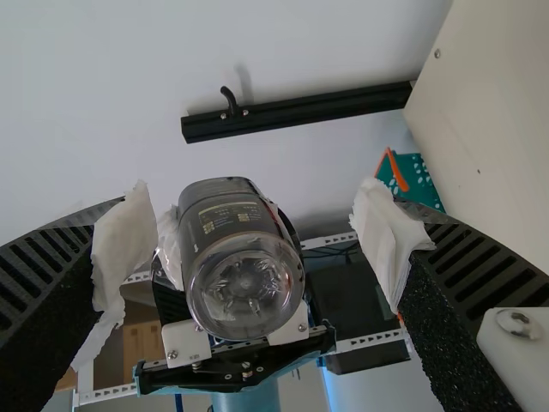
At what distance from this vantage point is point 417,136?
67.1 centimetres

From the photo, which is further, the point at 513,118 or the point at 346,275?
the point at 346,275

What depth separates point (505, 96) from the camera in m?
0.426

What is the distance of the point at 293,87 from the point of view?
0.657 metres

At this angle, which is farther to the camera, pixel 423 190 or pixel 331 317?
pixel 331 317

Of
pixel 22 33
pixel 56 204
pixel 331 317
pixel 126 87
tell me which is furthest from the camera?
pixel 331 317

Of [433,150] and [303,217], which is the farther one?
[303,217]

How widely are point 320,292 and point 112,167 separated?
0.838m

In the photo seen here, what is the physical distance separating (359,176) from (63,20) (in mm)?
815

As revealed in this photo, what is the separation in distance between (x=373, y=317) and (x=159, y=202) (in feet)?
2.706

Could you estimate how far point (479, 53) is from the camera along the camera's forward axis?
18.00 inches

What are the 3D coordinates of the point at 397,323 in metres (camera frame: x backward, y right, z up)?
(-1.170, 0.428, -0.411)

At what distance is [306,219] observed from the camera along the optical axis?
1.283 metres

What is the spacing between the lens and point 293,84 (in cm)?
65.0

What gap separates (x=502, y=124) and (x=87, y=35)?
59.5 cm

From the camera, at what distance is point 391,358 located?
1171mm

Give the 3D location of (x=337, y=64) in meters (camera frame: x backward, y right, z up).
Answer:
(-0.620, 0.115, 0.260)

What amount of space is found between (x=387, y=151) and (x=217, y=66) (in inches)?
15.18

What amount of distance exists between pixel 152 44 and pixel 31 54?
17.8 cm

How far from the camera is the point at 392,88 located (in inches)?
26.60

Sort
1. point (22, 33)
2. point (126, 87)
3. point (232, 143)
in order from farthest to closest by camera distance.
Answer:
point (232, 143) → point (126, 87) → point (22, 33)

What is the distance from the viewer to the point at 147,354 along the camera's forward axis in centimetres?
128.2

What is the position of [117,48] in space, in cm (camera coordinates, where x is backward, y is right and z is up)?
(-51.5, -24.3, 24.2)
